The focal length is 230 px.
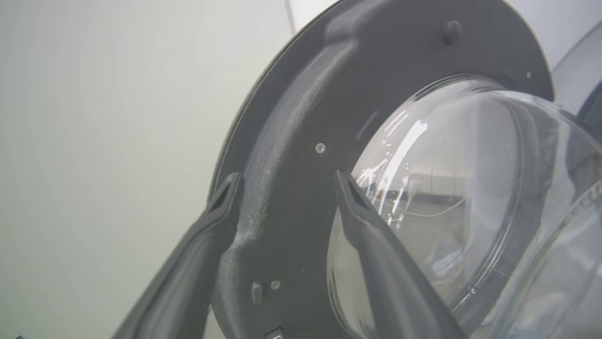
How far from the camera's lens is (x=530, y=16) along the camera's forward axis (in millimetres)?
292

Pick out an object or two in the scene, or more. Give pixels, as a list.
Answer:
- glass bowl (446, 189)

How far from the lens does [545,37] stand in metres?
0.29
